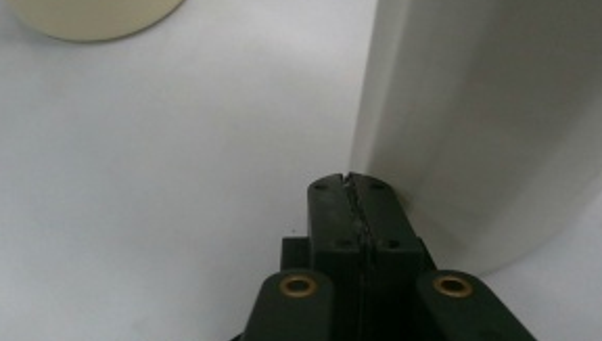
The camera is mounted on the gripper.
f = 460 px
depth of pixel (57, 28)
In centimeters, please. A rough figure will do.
approx. 17 cm
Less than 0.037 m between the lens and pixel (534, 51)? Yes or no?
no
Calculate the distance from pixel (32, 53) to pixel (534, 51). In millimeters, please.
approx. 179 mm
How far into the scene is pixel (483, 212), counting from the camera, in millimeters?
approx. 110 mm
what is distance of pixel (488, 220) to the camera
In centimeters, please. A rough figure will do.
approx. 11 cm
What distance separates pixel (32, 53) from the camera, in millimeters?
approx. 179 mm
